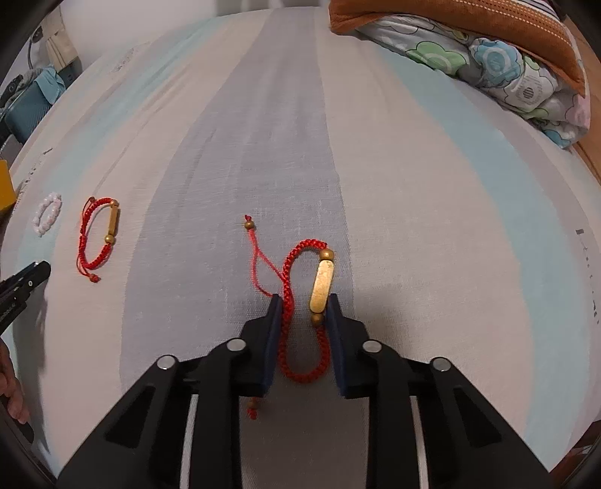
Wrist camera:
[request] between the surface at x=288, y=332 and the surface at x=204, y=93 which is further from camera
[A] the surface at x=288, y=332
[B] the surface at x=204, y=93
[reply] B
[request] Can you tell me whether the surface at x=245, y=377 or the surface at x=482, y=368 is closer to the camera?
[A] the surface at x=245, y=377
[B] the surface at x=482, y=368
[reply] A
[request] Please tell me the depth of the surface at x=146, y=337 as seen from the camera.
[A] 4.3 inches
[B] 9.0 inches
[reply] A
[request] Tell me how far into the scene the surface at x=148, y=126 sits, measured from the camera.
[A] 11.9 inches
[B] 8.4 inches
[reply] B
